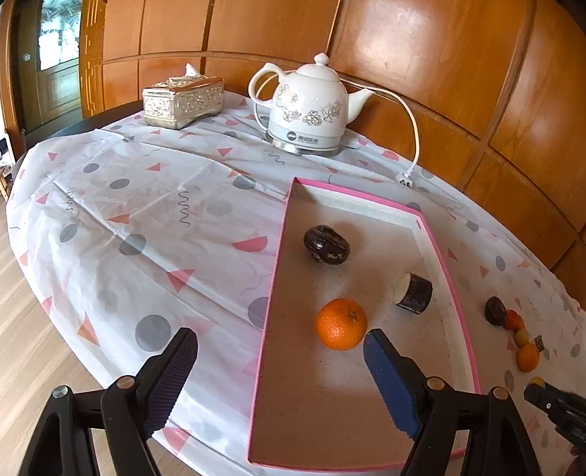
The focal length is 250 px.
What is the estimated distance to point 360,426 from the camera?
13.8 cm

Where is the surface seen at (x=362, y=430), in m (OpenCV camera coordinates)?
(0.053, 0.135, 0.135)

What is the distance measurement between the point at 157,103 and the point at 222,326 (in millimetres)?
494

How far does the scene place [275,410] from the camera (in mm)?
138

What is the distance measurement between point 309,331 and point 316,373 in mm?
36

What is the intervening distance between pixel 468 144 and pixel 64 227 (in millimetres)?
710

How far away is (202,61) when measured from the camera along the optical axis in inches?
23.04

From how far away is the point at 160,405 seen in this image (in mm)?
61

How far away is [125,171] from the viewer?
316 mm

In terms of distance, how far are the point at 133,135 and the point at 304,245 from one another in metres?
0.426

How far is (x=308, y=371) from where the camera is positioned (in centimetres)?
16.4

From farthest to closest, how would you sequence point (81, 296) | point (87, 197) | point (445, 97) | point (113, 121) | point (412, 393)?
point (113, 121)
point (445, 97)
point (87, 197)
point (81, 296)
point (412, 393)

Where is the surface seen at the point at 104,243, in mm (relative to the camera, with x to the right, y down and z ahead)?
(-194, 1, 206)

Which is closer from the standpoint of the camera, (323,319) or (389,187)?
(323,319)

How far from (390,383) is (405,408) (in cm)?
1.5

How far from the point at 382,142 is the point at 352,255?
37.3cm

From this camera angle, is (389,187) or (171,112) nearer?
(389,187)

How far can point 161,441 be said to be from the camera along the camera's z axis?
4.78 inches

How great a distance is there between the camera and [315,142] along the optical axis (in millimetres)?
435

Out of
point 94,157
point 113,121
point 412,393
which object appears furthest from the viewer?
point 113,121

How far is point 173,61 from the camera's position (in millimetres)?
613

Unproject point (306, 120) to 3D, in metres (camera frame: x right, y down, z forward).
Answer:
(0.025, -0.204, 0.403)

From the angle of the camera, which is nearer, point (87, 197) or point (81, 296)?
point (81, 296)
